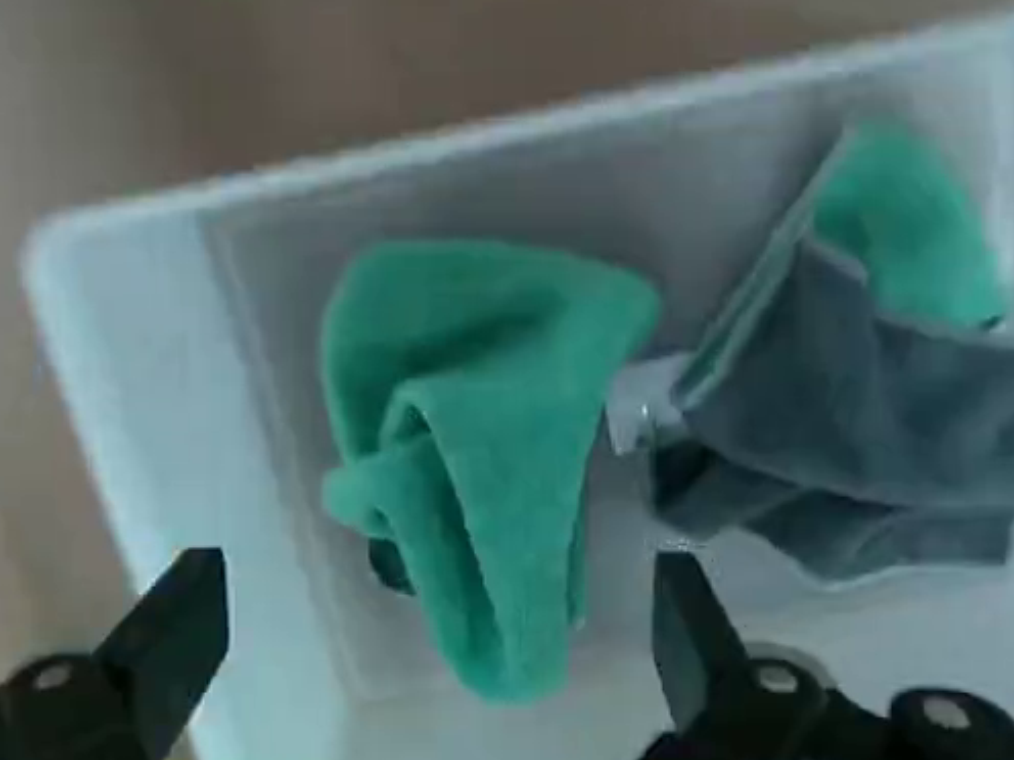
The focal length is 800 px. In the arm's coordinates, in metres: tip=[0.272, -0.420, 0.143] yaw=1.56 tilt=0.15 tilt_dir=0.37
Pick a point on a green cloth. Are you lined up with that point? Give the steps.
Green cloth: at (483, 444)
Where the gripper would land: (447, 392)
Offset right in the picture ≈ 0.011 m
Offset up in the picture ≈ -0.015 m
Picture right, in the arm's axes = (cos(yaw), sin(yaw)) = (cos(1.56), sin(1.56)) = (0.011, 1.000)
Picture up, in the arm's axes = (-sin(yaw), cos(yaw)) = (-1.000, 0.011)
Move = offset right × picture right + offset up × picture up = 0.011 × (0.011, 1.000) + (-0.015) × (-1.000, 0.011) = (0.015, 0.011) m
Goal = tip + move = (0.272, -0.420) + (0.015, 0.011) = (0.287, -0.409) m
Length of the move = √(0.015² + 0.011²) = 0.019 m
Lined up (within 0.02 m)? 0.019 < 0.02, so yes
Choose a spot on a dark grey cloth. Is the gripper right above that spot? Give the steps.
Dark grey cloth: at (873, 421)
Where the gripper would land: (447, 392)
Offset right in the picture ≈ 0.140 m
Offset up in the picture ≈ -0.014 m
Picture right, in the arm's axes = (cos(yaw), sin(yaw)) = (cos(1.56), sin(1.56)) = (0.011, 1.000)
Picture up, in the arm's axes = (-sin(yaw), cos(yaw)) = (-1.000, 0.011)
Move = offset right × picture right + offset up × picture up = 0.140 × (0.011, 1.000) + (-0.014) × (-1.000, 0.011) = (0.016, 0.140) m
Goal = tip + move = (0.272, -0.420) + (0.016, 0.140) = (0.288, -0.280) m
Length of the move = √(0.016² + 0.140²) = 0.141 m
Lined up (within 0.02 m)? 0.141 ≥ 0.02, so no
